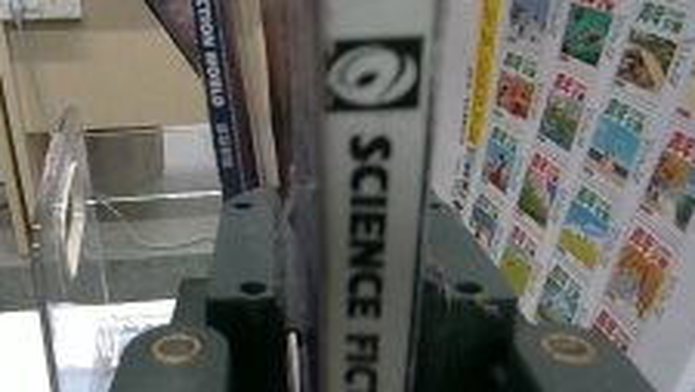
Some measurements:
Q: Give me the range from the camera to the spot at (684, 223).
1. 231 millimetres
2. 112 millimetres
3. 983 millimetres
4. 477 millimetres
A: 1
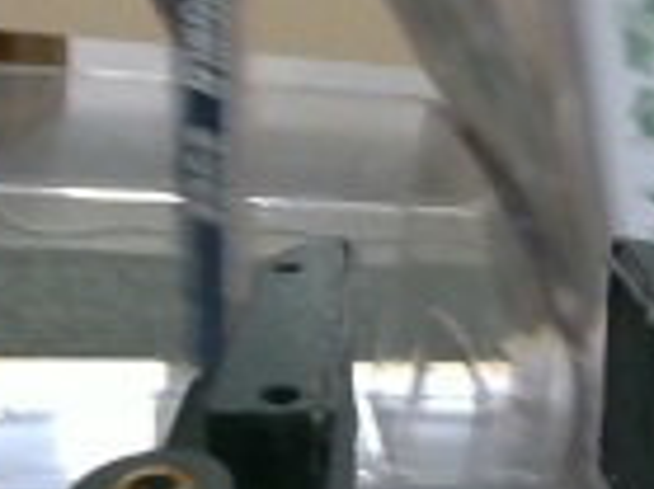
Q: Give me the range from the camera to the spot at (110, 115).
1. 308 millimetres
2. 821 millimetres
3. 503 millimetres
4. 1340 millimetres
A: 1
